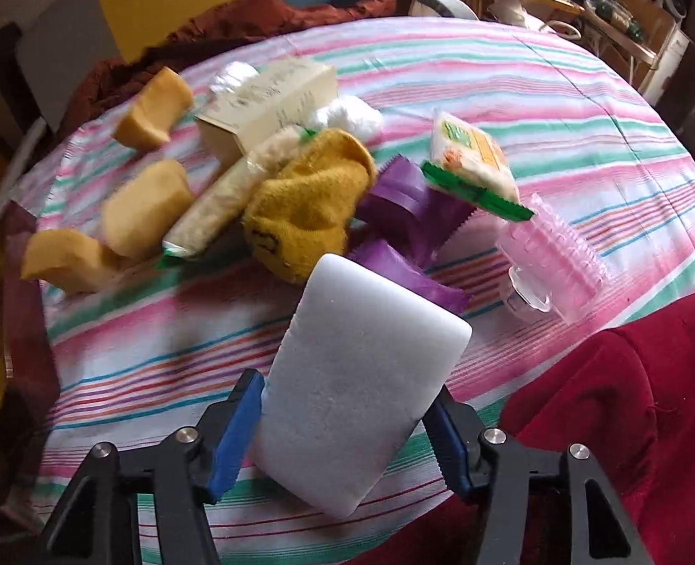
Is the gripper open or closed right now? Partly open, around a white block
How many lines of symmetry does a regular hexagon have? A regular hexagon has six lines of symmetry.
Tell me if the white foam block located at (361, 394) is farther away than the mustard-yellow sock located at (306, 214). Nope
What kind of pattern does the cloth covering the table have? Multicoloured stripes on white
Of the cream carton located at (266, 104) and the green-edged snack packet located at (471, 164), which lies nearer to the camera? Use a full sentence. Looking at the cream carton located at (266, 104) and the green-edged snack packet located at (471, 164), the camera sits closer to the green-edged snack packet.
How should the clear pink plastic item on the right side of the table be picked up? Grip it gently by its sides, since thin plastic could crack or be crushed if squeezed hard.
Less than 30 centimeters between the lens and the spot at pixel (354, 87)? Yep
